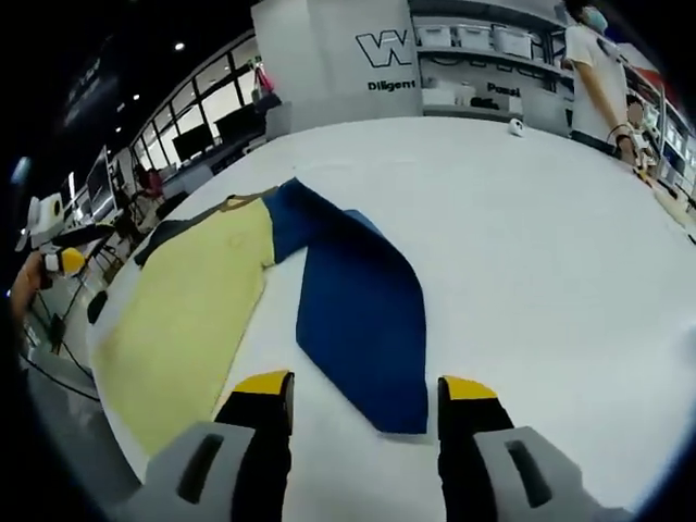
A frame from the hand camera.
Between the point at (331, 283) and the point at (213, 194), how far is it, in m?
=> The distance is about 0.539 metres.
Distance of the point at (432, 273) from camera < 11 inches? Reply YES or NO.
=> YES
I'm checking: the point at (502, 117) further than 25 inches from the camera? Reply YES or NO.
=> YES
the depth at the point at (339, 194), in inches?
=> I'd estimate 12.5 inches.
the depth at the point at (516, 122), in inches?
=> It's 18.8 inches away.
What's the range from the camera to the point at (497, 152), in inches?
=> Somewhere near 14.9 inches.
